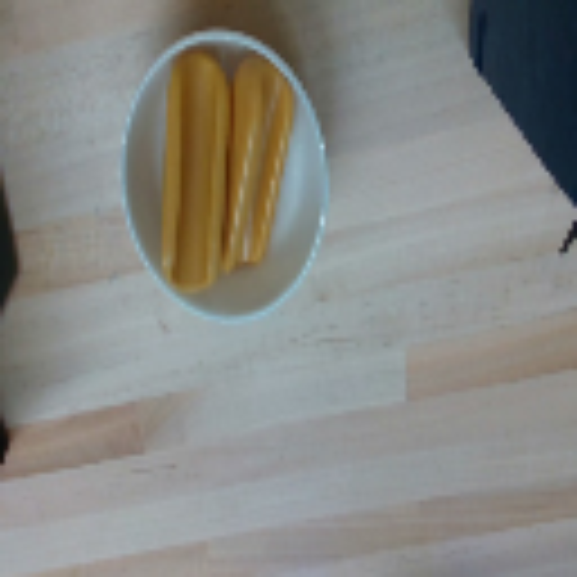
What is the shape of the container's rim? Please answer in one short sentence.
The rim of the container is oval.
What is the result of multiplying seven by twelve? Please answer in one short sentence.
Seven multiplied by twelve is eighty-four.
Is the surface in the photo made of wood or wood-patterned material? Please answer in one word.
Yes
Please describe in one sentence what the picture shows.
The picture shows a pale bowl holding elongated, orange-brown pieces that resemble toy hot dog buns, placed on a light wood-patterned surface with dark objects at the edges of the view.
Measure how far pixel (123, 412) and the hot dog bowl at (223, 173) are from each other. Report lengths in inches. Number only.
6.6
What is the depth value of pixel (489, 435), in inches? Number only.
16.4
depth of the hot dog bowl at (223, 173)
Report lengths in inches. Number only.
13.0
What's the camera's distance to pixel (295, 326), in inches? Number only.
15.1
